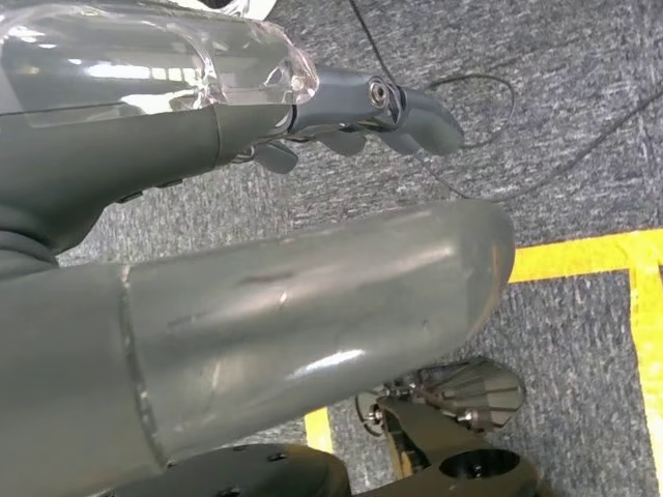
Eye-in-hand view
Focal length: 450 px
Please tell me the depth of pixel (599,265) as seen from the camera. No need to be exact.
approx. 39 centimetres

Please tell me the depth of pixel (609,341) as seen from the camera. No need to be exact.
approx. 38 centimetres

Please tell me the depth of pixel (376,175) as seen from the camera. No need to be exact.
approx. 50 centimetres

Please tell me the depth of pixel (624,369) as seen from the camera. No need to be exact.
approx. 37 centimetres

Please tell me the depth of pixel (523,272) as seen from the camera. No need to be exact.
approx. 42 centimetres

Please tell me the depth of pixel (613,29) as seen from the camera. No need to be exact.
approx. 40 centimetres

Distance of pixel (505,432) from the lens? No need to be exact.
approx. 41 centimetres

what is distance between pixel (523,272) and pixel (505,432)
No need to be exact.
approx. 15 centimetres

